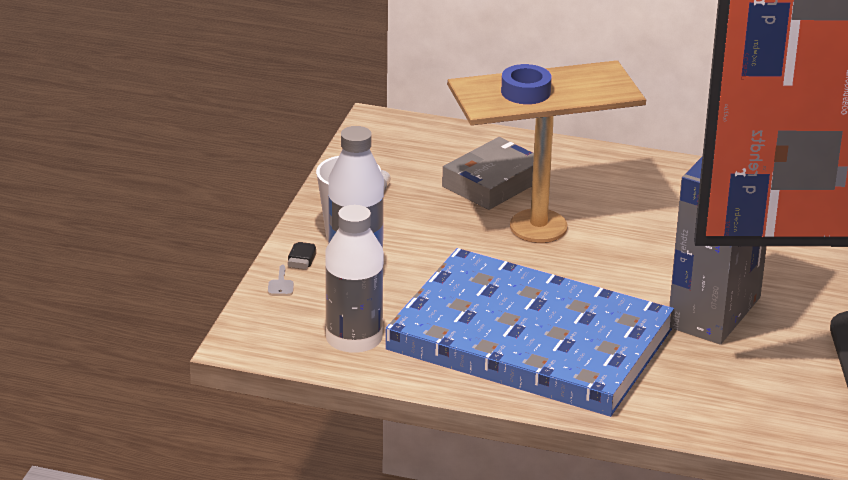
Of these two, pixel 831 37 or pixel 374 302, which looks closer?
pixel 831 37

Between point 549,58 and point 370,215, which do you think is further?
point 549,58

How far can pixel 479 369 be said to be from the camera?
209.5 cm

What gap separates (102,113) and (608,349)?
6.422 feet

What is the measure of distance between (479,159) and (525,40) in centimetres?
29.6

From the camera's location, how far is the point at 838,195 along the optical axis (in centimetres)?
201.5

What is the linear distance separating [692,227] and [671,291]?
0.262 feet

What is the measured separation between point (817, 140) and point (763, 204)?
0.260 ft

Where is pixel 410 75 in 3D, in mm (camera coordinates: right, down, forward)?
(-16, -201, 2707)

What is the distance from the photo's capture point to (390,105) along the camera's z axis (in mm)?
2738

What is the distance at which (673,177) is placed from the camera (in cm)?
242.0

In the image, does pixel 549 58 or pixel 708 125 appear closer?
pixel 708 125

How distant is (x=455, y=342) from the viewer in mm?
2104

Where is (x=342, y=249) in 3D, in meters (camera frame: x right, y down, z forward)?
(-0.076, 0.009, 2.079)

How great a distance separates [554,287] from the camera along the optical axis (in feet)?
7.174

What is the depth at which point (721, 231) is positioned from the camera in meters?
2.033

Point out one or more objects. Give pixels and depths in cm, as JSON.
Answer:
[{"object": "key", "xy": [281, 285], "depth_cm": 222.1}, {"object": "plug", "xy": [301, 255], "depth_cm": 225.2}]

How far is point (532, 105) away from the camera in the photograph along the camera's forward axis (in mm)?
2206
